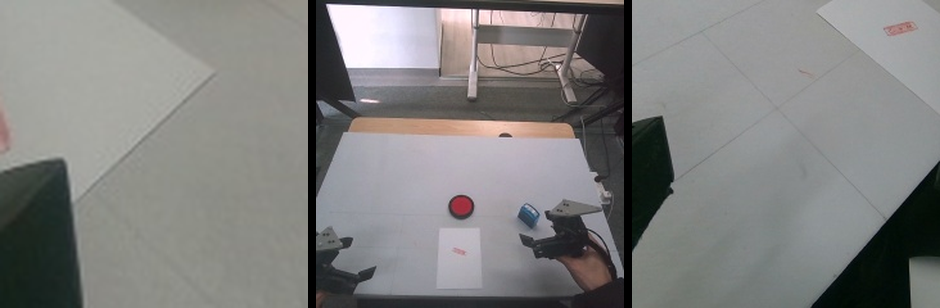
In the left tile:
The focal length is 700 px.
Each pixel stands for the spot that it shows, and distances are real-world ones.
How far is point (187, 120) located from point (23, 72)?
0.222 ft

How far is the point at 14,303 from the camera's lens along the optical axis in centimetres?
8.3

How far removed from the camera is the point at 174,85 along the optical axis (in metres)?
0.247

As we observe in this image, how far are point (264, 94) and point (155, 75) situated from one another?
4.1 centimetres

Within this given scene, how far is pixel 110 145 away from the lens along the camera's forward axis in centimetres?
24.1

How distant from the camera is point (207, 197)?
21.9 cm

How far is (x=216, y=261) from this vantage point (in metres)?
0.207

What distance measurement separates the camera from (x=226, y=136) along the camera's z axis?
22.9 cm

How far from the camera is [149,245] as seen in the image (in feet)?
0.712

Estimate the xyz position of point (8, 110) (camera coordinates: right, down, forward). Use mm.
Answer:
(-48, -15, 262)

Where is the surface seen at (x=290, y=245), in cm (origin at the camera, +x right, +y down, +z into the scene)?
(4.0, 2.7, 20.2)

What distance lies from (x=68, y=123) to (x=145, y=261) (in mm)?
62

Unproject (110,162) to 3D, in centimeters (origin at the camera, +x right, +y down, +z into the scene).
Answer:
(-1.2, 0.3, 23.7)

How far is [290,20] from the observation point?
24.7 cm

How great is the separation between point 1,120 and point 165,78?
0.190 ft

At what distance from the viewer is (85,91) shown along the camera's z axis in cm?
25.7
